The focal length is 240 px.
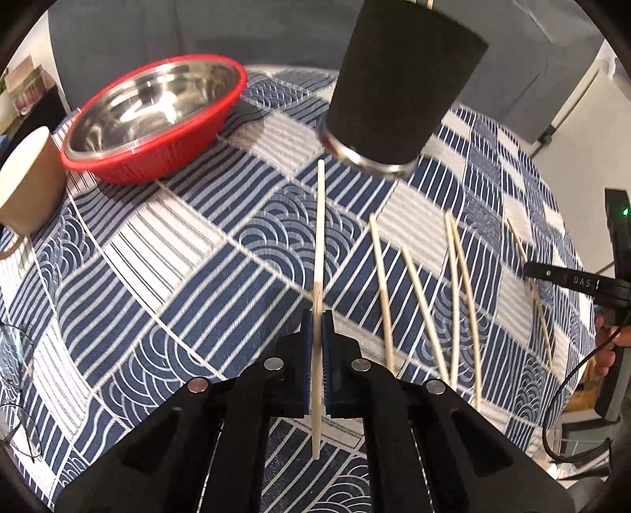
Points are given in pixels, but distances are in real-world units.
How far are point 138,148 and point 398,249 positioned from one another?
199 mm

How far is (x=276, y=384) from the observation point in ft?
0.23

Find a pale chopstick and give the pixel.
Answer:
[320, 221]

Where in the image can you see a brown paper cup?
(28,182)

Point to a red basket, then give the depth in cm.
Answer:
(158, 115), 18.0 cm

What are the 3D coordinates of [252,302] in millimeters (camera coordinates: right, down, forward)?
(-38, 28, 146)

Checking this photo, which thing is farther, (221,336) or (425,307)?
(425,307)

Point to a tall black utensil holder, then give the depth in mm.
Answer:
[398,87], 139 mm

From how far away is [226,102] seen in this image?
13.7cm

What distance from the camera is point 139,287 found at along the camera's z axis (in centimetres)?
13.2

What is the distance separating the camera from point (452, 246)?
0.651 ft

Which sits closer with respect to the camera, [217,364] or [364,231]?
[217,364]

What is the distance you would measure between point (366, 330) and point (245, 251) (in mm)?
96

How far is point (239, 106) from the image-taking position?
22.7 centimetres

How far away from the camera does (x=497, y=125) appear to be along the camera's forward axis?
0.41 meters

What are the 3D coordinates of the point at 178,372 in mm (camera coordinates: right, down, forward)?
(-82, 70, 118)

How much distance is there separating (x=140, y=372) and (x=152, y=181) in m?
0.15

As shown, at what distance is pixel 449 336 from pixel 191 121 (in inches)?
9.44

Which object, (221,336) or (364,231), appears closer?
(221,336)

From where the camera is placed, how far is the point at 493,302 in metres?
0.19

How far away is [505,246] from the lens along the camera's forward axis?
226mm
